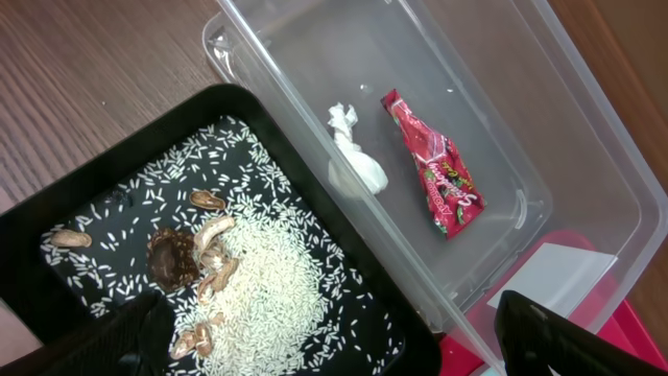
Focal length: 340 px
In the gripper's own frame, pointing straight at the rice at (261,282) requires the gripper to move down.
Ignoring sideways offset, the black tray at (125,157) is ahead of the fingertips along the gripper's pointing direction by 14 cm.
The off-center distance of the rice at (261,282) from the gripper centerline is 6 cm left.
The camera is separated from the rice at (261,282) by 26 cm.
